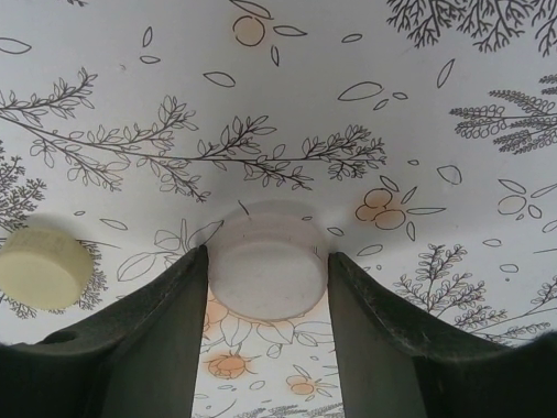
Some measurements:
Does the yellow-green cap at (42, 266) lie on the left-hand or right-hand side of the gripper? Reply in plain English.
Relative to the end effector, the yellow-green cap at (42, 266) falls on the left.
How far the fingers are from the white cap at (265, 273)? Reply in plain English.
The distance from the fingertips to the white cap at (265, 273) is 1.1 cm.
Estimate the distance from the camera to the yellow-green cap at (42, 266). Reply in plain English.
The camera sees the yellow-green cap at (42, 266) at a depth of 14.0 cm.
